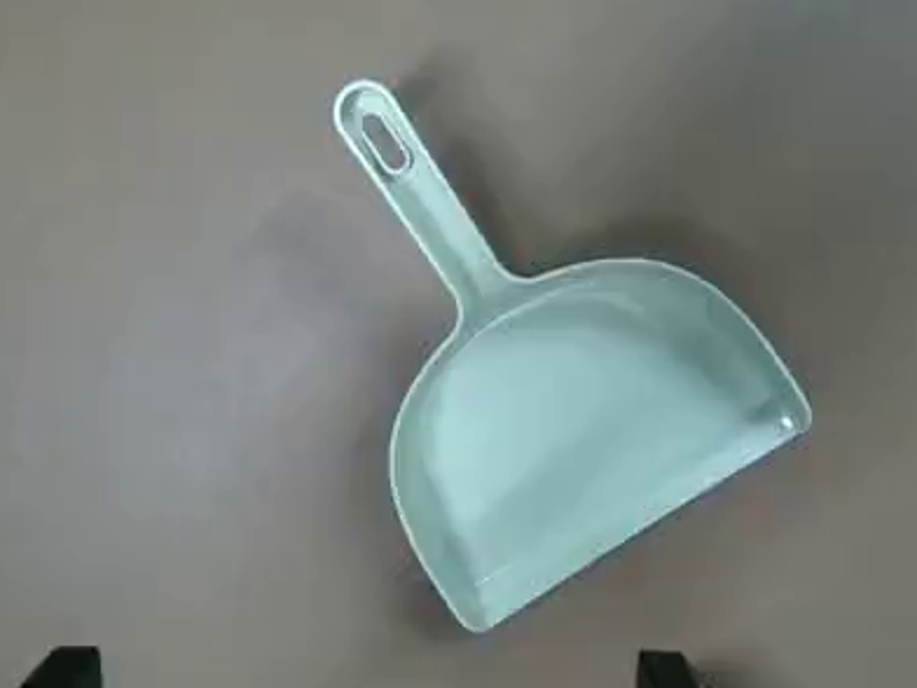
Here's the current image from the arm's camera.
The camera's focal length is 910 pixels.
How far is the handle from where the picture was taken? Estimated at 48cm.
Teleop here, how wide is the handle so I can set the jaws? About 3cm.
